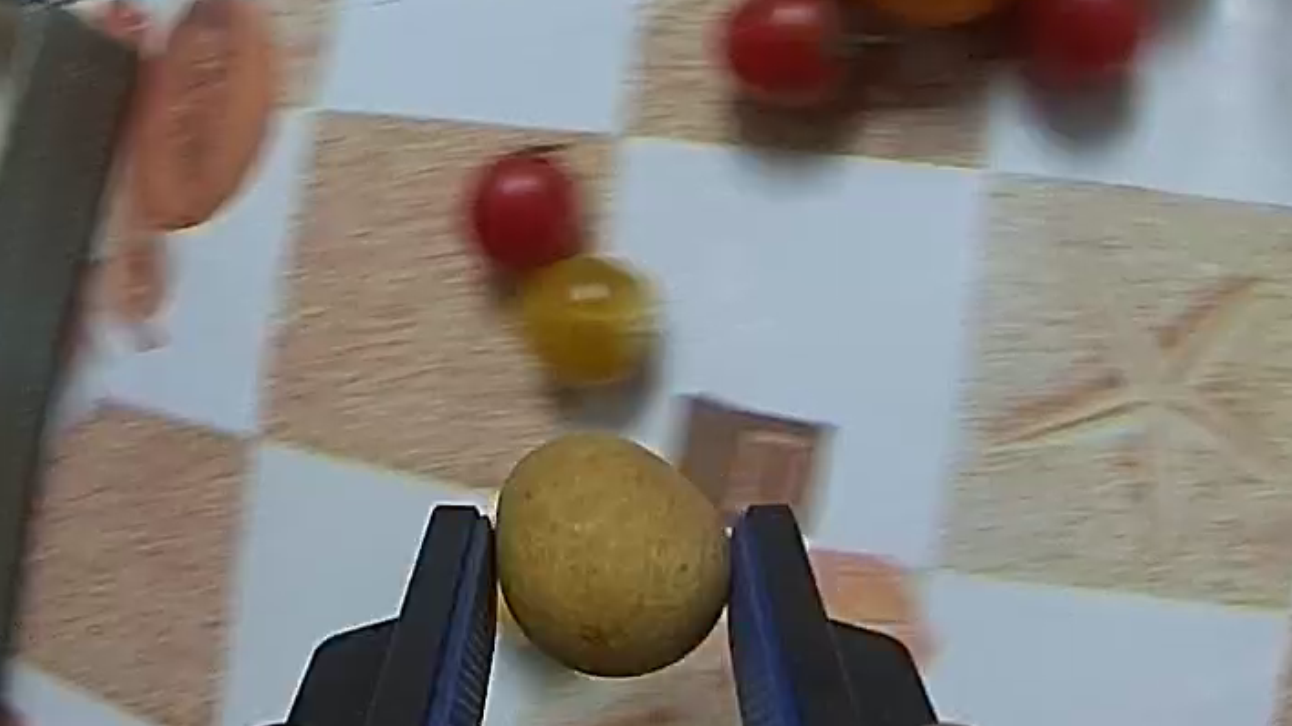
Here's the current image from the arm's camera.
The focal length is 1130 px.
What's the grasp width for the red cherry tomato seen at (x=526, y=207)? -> 2 cm.
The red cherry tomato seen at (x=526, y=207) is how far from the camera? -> 18 cm.
